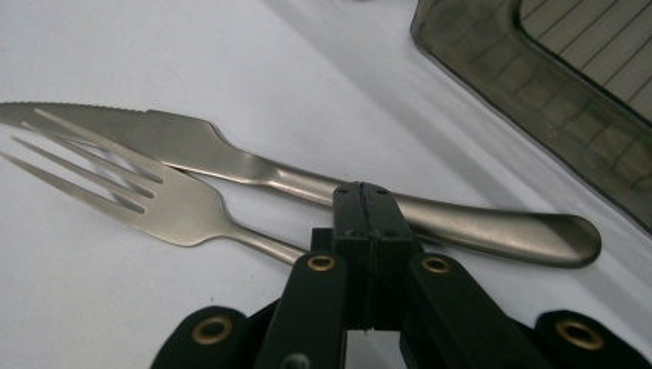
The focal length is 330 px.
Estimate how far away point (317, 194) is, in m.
0.11
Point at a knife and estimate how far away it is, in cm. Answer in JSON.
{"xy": [552, 240], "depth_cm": 10.5}
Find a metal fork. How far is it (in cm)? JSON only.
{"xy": [172, 208], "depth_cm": 11.4}
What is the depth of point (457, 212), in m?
0.11
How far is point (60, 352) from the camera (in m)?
0.10
